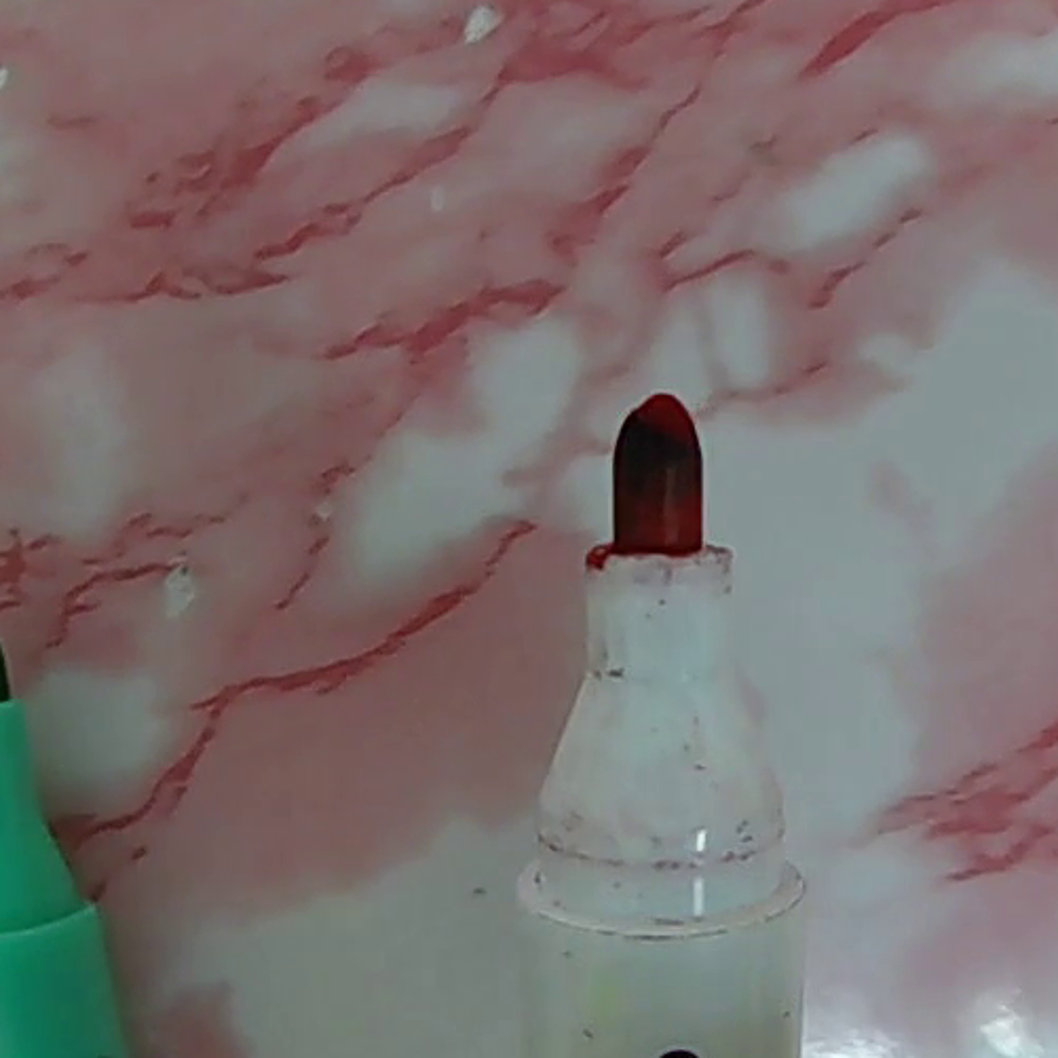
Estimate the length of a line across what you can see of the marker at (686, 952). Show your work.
Real size ≈ 1.4 cm
Edge pixels: (522, 952), (801, 952)
Size in the image = 801 - 522 = 279 px
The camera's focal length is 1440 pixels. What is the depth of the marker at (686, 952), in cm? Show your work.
Distance from the camera = focal length · real size / size in the image = 1440 · 1.4 / 279 = 7.2 cm
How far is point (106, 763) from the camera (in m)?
0.122
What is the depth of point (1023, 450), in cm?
14.1
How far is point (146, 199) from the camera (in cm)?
12.6
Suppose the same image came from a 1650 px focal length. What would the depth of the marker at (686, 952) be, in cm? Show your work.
Distance from the camera = focal length · real size / size in the image = 1650 · 1.4 / 279 = 8.3 cm
